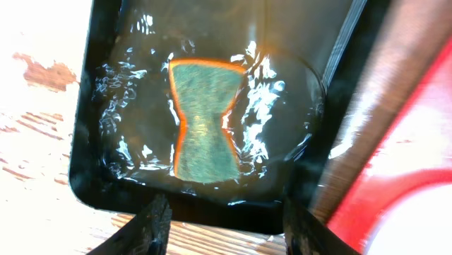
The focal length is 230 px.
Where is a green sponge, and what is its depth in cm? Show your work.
Position in the image: (205, 80)
Opposite edges: (206, 60), (206, 183)
Size in the image = 183 - 60 = 123 px
Physical size: about 9.3 cm
Distance = focal length * physical size / size in the image = 230 * 9.3 / 123 = 17.4 cm
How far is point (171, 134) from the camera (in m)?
0.193
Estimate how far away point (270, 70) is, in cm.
19.0
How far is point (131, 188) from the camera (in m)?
0.193
